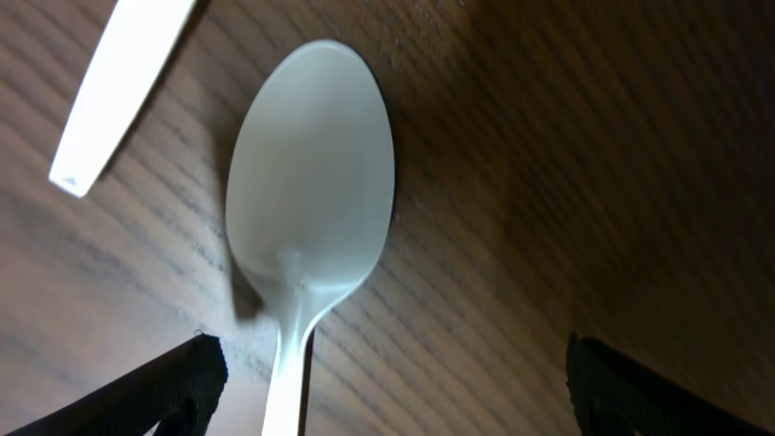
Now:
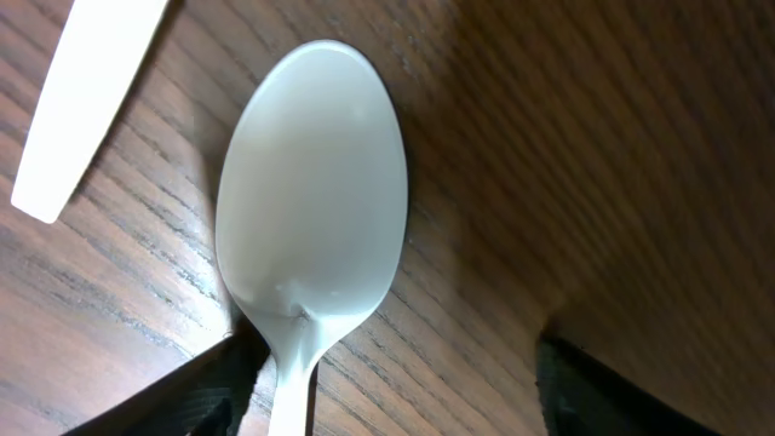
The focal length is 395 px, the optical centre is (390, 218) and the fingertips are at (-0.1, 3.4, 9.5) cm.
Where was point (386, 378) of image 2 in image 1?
[375, 348]
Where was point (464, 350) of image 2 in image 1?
[447, 322]
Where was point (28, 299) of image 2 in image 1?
[55, 270]
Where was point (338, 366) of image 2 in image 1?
[332, 334]
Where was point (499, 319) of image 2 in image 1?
[478, 292]
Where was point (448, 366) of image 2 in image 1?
[432, 336]
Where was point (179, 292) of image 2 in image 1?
[191, 263]
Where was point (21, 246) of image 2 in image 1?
[53, 220]
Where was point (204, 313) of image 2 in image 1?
[212, 283]
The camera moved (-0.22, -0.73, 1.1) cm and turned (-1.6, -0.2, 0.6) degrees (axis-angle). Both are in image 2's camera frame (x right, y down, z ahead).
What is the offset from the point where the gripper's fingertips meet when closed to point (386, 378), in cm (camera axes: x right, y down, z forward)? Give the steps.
Match in image 1: (375, 348)
Lens distortion: small
Without the rotation = (375, 348) rotated by (1.6, 0.2, -0.6) degrees = (378, 336)
Disparity in y = 336 - 378 = -42 px
Pixels from centre = 336 - 218 = 118 px
Depth = (focal length × move down - pixels from centre × move ahead) / disparity = (395 × (-0.73) - 118 × 1.1) / (-42) = (-288.35 - 129.8) / (-42) = -418.15 / (-42) = 10.0 cm
Right of the camera = (x - centre x) × depth / focal length = (386 - 390) × 10.0 / 395 = -0.1 cm
Down from the camera = (y - centre y) × depth / focal length = (378 - 218) × 10.0 / 395 = 4.1 cm
Offset = (right, down, depth) - fingertips = (-0.1, 4.1, 10.0) - (-0.1, 3.4, 9.5) = (0.0, 0.7, 0.5) cm
Is that point where the fingertips would close? yes
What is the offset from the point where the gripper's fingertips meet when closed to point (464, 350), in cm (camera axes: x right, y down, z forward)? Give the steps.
Match in image 1: (447, 322)
Lens distortion: small
Without the rotation = (447, 322) rotated by (1.6, 0.2, -0.6) degrees = (449, 310)
Disparity in y = 310 - 350 = -40 px
Pixels from centre = 310 - 218 = 92 px
Depth = (focal length × move down - pixels from centre × move ahead) / disparity = (395 × (-0.73) - 92 × 1.1) / (-40) = (-288.35 - 101.2) / (-40) = -389.55 / (-40) = 9.7 cm
Right of the camera = (x - centre x) × depth / focal length = (464 - 390) × 9.7 / 395 = 1.8 cm
Down from the camera = (y - centre y) × depth / focal length = (350 - 218) × 9.7 / 395 = 3.2 cm
Offset = (right, down, depth) - fingertips = (1.8, 3.2, 9.7) - (-0.1, 3.4, 9.5) = (1.9, -0.2, 0.2) cm
Is that point where the fingertips would close? yes
